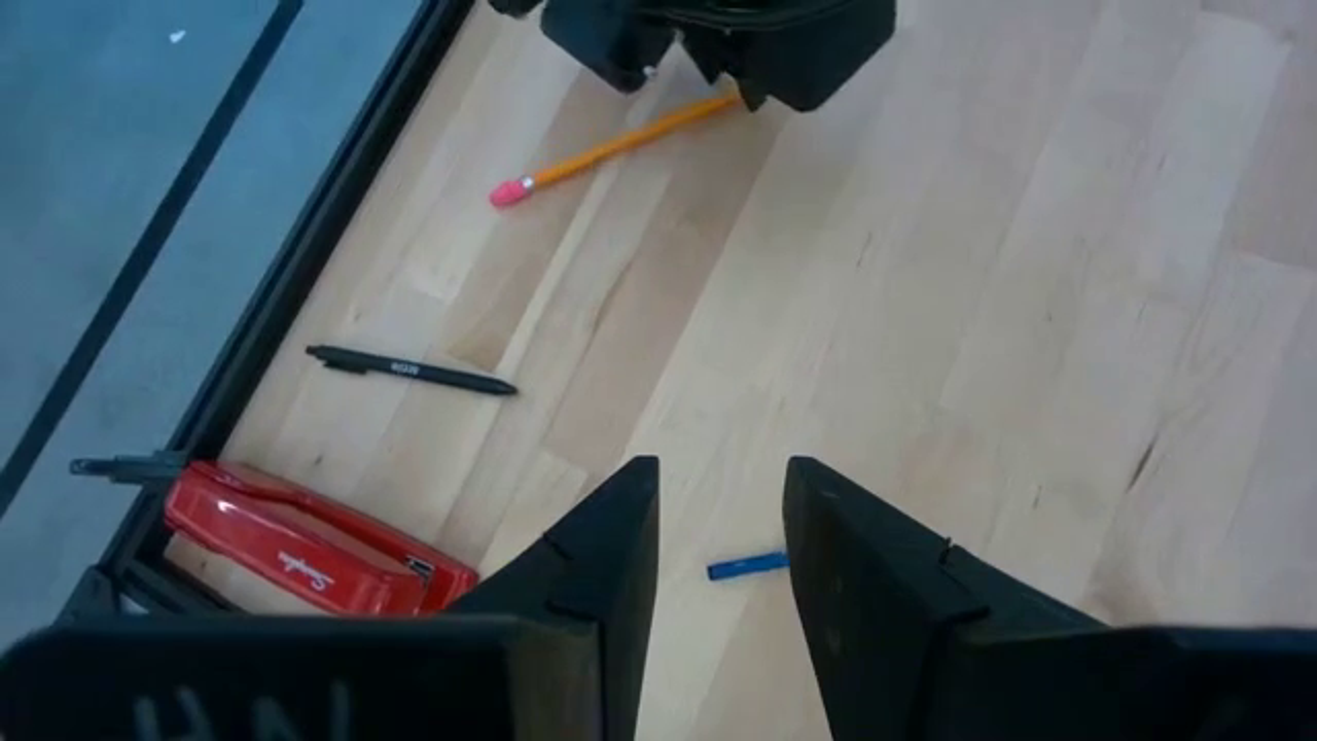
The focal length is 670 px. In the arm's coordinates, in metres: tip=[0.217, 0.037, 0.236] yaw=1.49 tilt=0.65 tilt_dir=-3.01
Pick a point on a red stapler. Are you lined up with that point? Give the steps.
Red stapler: at (299, 554)
Going straight down, the gripper lands at: (763, 546)
Gap right in the image ≈ -0.230 m
Gap up in the image ≈ -0.004 m
Image right, in the arm's axes = (cos(yaw), sin(yaw)) = (cos(1.49), sin(1.49)) = (0.081, 0.997)
Image up, in the arm's axes = (-sin(yaw), cos(yaw)) = (-0.997, 0.081)
Move = gap right × image right + gap up × image up = -0.230 × (0.081, 0.997) + (-0.004) × (-0.997, 0.081) = (-0.015, -0.230) m
Target = tip + move = (0.217, 0.037) + (-0.015, -0.230) = (0.202, -0.193) m
Distance to move = √((-0.015)² + (-0.230)²) = 0.230 m
Lined up (within 0.02 m)? 0.230 ≥ 0.02, so no
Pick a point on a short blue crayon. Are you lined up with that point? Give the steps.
Short blue crayon: at (745, 565)
Going straight down, the gripper lands at: (763, 546)
Gap right in the image ≈ -0.009 m
Gap up in the image ≈ -0.010 m
Image right, in the arm's axes = (cos(yaw), sin(yaw)) = (cos(1.49), sin(1.49)) = (0.081, 0.997)
Image up, in the arm's axes = (-sin(yaw), cos(yaw)) = (-0.997, 0.081)
Move = gap right × image right + gap up × image up = -0.009 × (0.081, 0.997) + (-0.010) × (-0.997, 0.081) = (0.009, -0.010) m
Target = tip + move = (0.217, 0.037) + (0.009, -0.010) = (0.226, 0.027) m
Distance to move = √(0.009² + (-0.010)²) = 0.013 m
Lined up (within 0.02 m)? 0.013 < 0.02, so yes
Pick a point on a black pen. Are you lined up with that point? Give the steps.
Black pen: at (412, 371)
Going straight down, the gripper lands at: (763, 546)
Gap right in the image ≈ -0.206 m
Gap up in the image ≈ 0.106 m
Image right, in the arm's axes = (cos(yaw), sin(yaw)) = (cos(1.49), sin(1.49)) = (0.081, 0.997)
Image up, in the arm's axes = (-sin(yaw), cos(yaw)) = (-0.997, 0.081)
Move = gap right × image right + gap up × image up = -0.206 × (0.081, 0.997) + 0.106 × (-0.997, 0.081) = (-0.122, -0.197) m
Target = tip + move = (0.217, 0.037) + (-0.122, -0.197) = (0.095, -0.160) m
Distance to move = √((-0.122)² + (-0.197)²) = 0.232 m
Lined up (within 0.02 m)? 0.232 ≥ 0.02, so no
